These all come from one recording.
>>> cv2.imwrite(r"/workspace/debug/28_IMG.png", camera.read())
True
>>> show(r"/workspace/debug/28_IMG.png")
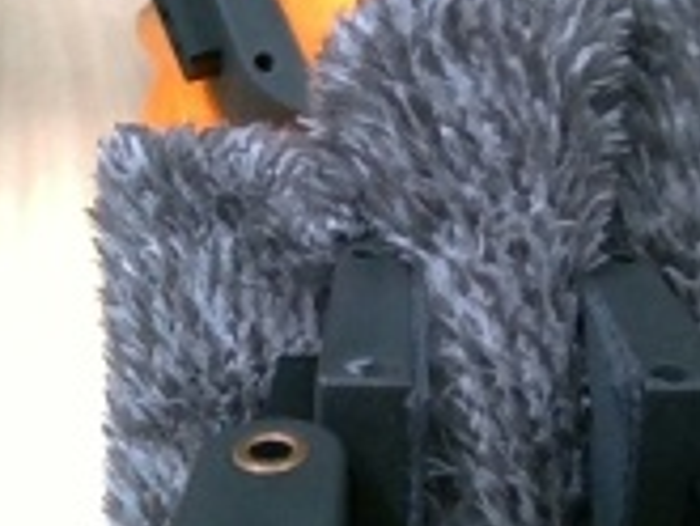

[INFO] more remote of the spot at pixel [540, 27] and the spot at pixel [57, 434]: the spot at pixel [57, 434]
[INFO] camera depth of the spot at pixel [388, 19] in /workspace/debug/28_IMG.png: 8.2 centimetres
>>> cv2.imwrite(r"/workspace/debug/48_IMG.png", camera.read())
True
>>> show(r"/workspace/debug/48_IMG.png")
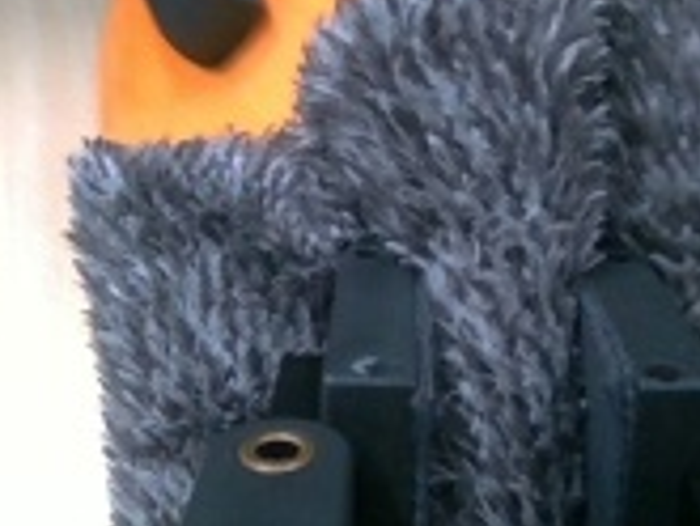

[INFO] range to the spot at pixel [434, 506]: 8.5 centimetres
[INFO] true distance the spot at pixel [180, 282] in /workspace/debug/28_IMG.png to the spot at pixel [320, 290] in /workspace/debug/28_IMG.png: 1.4 centimetres
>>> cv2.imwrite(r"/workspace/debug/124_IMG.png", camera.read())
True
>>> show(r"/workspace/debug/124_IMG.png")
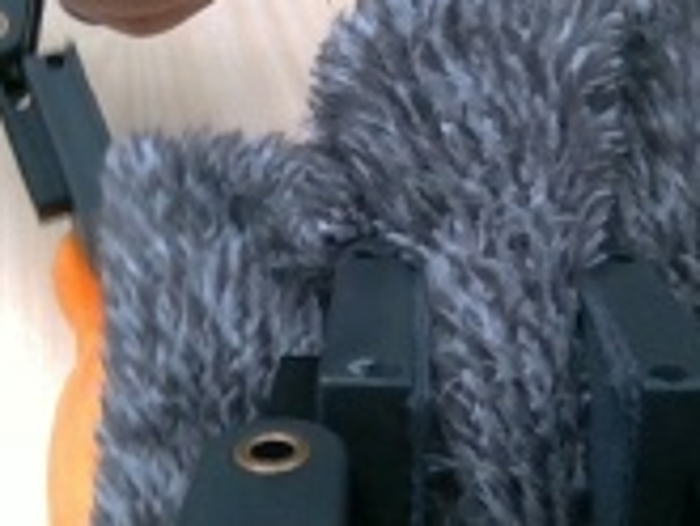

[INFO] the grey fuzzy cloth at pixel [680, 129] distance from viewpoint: 8.9 centimetres
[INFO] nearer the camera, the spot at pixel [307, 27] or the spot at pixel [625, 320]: the spot at pixel [625, 320]
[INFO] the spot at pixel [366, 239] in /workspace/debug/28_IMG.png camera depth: 9.0 centimetres
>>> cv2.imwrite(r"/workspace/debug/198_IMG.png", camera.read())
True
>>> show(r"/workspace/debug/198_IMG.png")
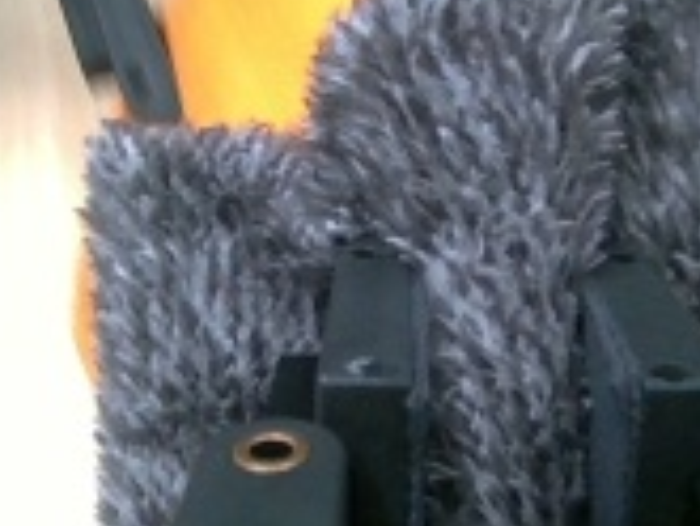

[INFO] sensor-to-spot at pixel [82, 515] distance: 20.9 centimetres
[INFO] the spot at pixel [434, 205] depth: 8.6 centimetres
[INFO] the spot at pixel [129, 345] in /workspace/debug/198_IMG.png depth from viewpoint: 9.3 centimetres
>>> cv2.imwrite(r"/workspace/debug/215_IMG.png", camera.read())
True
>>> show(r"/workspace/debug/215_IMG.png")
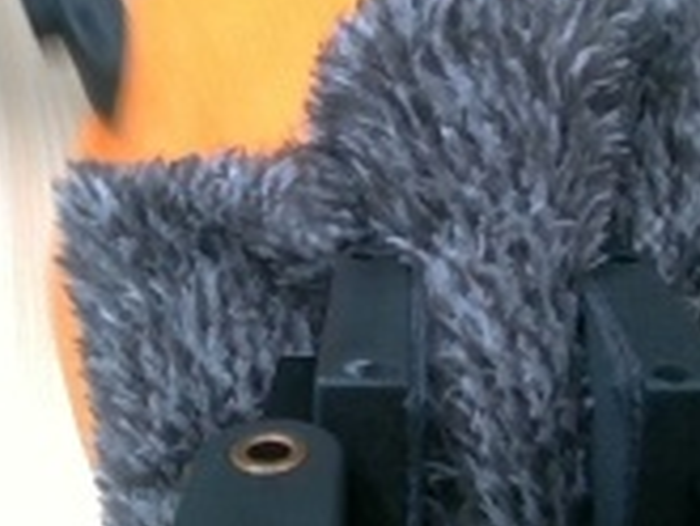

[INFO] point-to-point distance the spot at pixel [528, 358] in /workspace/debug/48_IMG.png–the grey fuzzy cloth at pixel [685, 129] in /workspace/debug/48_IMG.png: 2.6 centimetres
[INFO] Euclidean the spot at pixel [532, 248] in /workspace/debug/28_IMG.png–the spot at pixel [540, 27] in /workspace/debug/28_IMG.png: 2.0 centimetres
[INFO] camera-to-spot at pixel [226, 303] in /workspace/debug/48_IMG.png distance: 9.2 centimetres
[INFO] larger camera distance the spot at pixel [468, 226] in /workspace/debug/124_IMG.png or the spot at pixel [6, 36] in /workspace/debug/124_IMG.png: the spot at pixel [6, 36] in /workspace/debug/124_IMG.png
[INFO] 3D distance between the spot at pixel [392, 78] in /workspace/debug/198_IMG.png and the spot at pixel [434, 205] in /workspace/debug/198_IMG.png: 1.2 centimetres
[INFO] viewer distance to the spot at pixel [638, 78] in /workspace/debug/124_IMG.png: 8.9 centimetres
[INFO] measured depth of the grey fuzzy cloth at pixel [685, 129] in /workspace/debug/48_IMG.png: 8.5 centimetres
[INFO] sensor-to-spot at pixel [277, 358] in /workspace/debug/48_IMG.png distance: 9.2 centimetres
